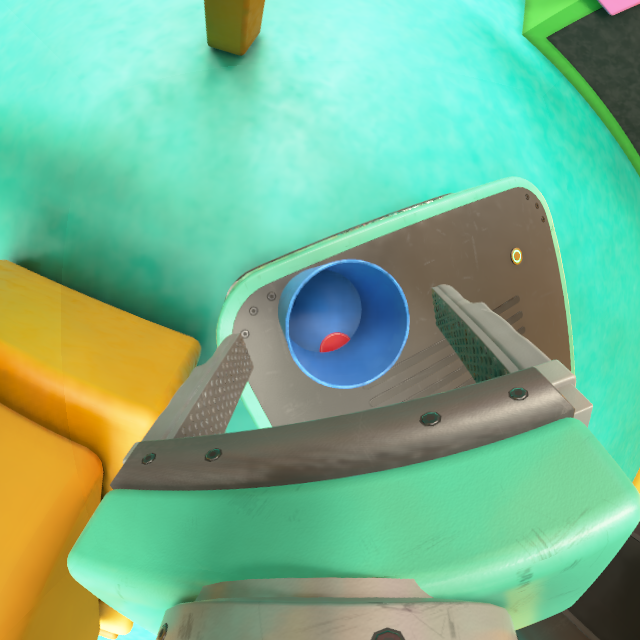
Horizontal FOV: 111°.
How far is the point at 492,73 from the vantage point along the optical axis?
587 mm

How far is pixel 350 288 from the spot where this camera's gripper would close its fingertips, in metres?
0.126

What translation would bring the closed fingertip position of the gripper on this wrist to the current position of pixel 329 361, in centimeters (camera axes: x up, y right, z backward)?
(-3.0, -0.2, -9.6)

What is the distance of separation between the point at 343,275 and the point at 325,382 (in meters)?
0.113

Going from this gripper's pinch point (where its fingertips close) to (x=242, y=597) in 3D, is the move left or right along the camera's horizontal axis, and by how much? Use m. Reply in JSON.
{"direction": "left", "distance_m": 0.021}

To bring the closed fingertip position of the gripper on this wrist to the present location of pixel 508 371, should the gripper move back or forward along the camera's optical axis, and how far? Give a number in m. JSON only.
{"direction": "back", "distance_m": 0.098}

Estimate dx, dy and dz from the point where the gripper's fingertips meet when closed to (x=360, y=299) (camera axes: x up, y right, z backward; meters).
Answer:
(0.025, 0.028, -0.123)

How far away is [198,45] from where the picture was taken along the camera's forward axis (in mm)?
440

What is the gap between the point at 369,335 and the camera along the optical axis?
285 millimetres

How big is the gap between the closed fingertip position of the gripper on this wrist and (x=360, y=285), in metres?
0.113

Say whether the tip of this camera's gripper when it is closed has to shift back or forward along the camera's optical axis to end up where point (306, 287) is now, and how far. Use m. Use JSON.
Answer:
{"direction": "forward", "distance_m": 0.109}

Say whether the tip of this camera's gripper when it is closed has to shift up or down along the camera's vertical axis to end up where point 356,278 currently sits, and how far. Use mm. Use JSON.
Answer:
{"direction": "up", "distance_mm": 41}

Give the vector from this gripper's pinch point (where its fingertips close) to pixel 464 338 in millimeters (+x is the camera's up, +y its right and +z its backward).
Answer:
(-2, 50, 56)

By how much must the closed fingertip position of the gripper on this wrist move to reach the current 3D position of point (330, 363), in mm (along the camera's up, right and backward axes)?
(-31, -2, -91)

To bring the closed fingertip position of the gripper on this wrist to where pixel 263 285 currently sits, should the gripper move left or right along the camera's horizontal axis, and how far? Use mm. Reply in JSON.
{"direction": "left", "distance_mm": 61}

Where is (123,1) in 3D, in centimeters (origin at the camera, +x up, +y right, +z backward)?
(67.2, -41.5, -37.0)

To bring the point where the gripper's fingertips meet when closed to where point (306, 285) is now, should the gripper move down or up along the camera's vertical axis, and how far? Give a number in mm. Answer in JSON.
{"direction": "up", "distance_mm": 36}

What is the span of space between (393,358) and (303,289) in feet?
0.345

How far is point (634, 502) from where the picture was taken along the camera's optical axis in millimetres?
28

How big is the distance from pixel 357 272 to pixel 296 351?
7.9 cm
